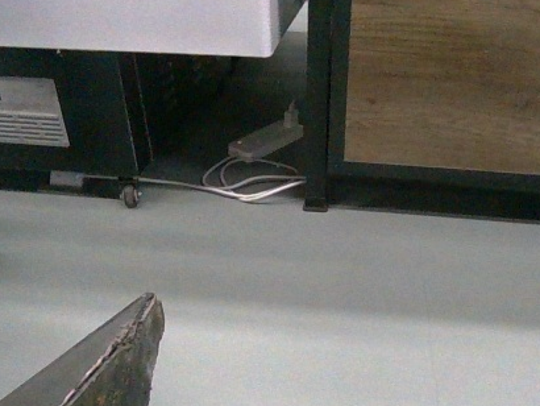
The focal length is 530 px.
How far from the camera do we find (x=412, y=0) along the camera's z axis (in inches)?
31.45

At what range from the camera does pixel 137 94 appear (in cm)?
106.4

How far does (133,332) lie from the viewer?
0.289ft

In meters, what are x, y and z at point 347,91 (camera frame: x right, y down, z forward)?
(0.134, -0.193, 0.903)

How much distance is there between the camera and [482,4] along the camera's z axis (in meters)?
0.776

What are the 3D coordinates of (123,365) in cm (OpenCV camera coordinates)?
(-2.3, 2.6, 8.5)

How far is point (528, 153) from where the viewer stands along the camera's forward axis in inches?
35.32

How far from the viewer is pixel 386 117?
0.916 m

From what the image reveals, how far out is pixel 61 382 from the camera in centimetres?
7.5

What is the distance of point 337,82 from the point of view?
0.897 metres

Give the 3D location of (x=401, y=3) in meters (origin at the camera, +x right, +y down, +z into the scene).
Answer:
(0.206, -0.314, 0.807)

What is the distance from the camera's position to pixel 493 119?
2.880ft
